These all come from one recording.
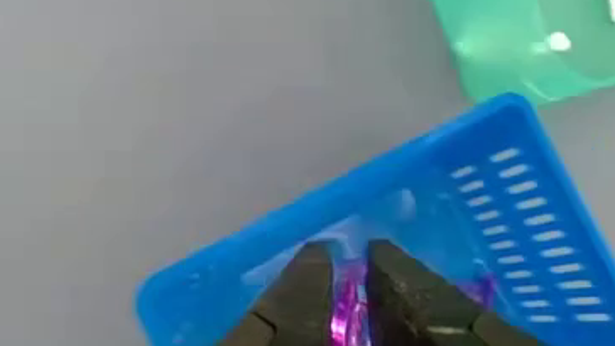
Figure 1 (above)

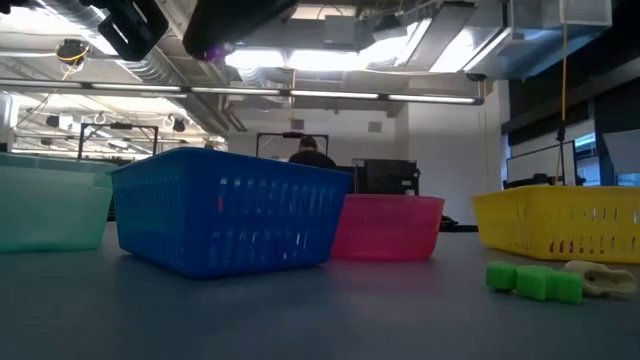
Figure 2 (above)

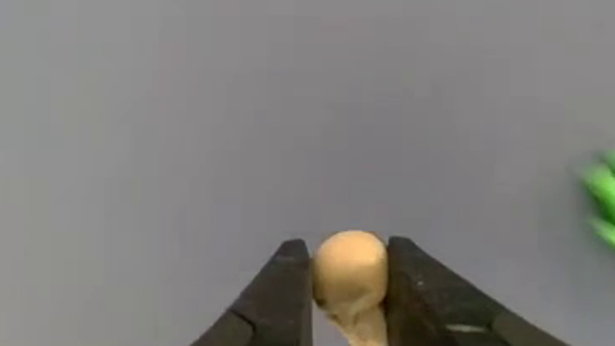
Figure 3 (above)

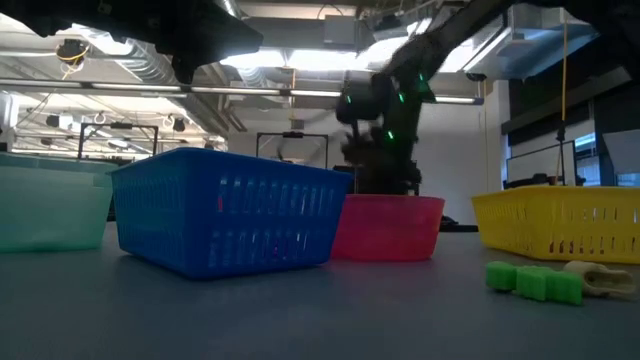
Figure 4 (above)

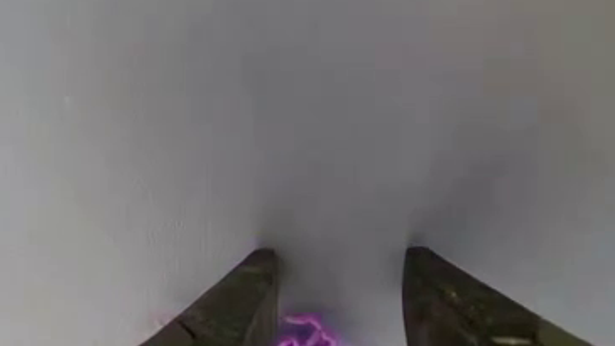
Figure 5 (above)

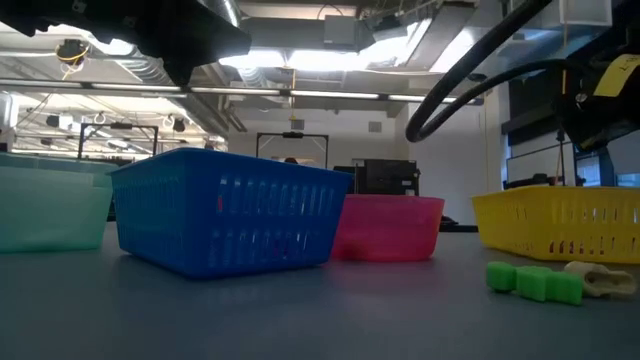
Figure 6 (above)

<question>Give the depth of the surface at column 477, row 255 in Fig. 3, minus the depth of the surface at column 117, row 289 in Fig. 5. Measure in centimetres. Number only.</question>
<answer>2.4</answer>
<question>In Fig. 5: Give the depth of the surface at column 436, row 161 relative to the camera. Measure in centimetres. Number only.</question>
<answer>9.7</answer>
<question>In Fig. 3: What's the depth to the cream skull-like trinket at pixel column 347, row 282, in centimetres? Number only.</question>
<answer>9.0</answer>
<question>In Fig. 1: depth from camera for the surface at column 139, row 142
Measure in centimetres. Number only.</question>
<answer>22.0</answer>
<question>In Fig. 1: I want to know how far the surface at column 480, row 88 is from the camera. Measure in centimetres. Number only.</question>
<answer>25.0</answer>
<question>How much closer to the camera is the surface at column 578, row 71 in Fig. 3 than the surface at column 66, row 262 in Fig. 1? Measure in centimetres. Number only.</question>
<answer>8.1</answer>
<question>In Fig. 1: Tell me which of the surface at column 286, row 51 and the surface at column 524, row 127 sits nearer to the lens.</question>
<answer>surface at column 524, row 127</answer>
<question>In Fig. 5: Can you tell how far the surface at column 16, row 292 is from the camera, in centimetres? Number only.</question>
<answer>10.6</answer>
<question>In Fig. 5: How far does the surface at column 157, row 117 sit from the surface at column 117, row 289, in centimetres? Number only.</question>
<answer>3.7</answer>
